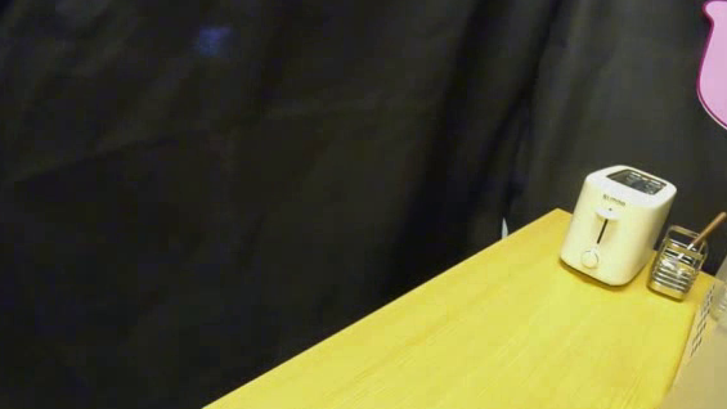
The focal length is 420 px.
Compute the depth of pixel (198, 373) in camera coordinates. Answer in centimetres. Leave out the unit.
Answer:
49.2
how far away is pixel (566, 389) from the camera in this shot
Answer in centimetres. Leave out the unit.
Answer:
33.9
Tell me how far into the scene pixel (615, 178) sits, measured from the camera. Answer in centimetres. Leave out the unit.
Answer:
55.5
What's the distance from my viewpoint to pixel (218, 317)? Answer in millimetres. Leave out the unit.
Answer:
498
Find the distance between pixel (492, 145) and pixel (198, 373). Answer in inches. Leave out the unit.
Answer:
27.2
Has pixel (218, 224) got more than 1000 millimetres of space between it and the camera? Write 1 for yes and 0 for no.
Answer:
0
